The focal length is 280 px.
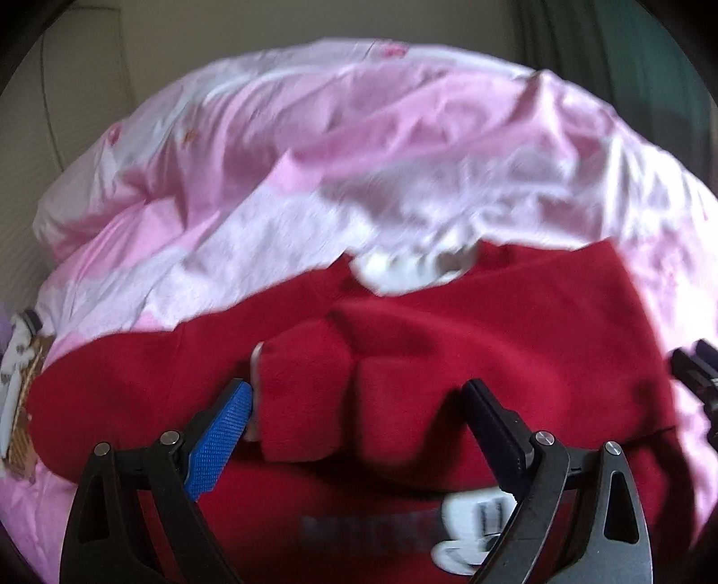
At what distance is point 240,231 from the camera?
9.76 inches

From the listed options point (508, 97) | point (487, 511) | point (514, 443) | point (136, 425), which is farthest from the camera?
point (508, 97)

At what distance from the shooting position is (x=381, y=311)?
0.135 m

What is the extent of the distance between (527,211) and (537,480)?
0.246 metres

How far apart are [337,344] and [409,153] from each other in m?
0.219

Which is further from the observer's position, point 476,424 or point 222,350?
point 222,350

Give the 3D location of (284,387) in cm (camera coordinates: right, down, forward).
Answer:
(-3.0, 3.5, 11.2)

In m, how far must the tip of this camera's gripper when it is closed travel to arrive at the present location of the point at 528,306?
0.124

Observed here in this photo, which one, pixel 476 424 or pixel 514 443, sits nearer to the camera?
pixel 514 443

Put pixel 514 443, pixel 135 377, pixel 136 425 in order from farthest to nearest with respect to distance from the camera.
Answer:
pixel 135 377
pixel 136 425
pixel 514 443

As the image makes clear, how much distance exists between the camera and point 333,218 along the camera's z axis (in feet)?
0.844

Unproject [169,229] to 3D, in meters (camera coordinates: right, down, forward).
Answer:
(-0.273, -0.111, 0.331)

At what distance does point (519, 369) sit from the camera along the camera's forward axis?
123 millimetres

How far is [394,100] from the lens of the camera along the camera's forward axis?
244mm

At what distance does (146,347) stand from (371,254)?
0.201 meters

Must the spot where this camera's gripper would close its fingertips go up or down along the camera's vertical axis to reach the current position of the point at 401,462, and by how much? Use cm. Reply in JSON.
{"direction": "down", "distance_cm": 2.7}

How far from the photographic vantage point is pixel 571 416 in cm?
10.8

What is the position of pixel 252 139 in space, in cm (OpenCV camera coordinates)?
(-13.0, -20.9, 28.8)

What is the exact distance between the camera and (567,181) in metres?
0.206

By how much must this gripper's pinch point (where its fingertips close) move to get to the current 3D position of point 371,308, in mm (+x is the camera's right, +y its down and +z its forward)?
(8, -33, 6)

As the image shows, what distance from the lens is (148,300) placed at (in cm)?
21.8

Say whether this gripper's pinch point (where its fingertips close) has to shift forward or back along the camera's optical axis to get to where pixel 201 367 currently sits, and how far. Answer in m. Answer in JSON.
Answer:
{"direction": "forward", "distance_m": 0.029}

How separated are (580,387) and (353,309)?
0.473 feet

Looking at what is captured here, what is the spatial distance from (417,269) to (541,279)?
98 mm

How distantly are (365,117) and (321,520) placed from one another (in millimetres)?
335

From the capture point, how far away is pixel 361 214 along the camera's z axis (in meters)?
0.257

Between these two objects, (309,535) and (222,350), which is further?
(222,350)
